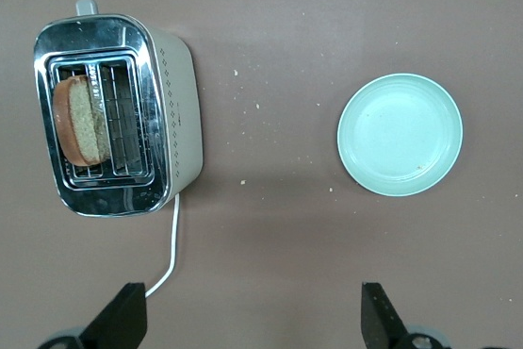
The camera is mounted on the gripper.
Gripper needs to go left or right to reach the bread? left
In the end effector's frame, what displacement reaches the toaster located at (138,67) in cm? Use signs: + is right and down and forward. -15.5, -13.8, 27.7
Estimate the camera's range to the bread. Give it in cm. 41.0
